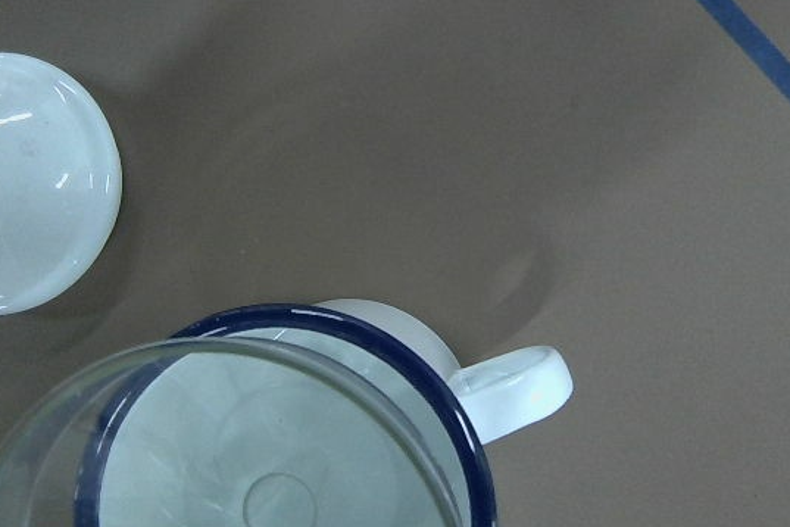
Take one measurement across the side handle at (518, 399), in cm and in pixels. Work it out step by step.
Real size ~ 2.2 cm
Edge pixels: (500, 356), (530, 425)
Size in the image = sqrt((530 - 500)**2 + (425 - 356)**2) = 75 px
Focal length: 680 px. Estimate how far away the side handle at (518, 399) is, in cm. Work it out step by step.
Distance = focal length * real size / size in the image = 680 * 2.2 / 75 = 19.9 cm
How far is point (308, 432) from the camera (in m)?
0.190
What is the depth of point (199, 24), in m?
0.286
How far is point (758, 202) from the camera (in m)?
0.256
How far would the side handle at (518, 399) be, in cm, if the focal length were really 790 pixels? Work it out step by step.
Distance = focal length * real size / size in the image = 790 * 2.2 / 75 = 23.2 cm
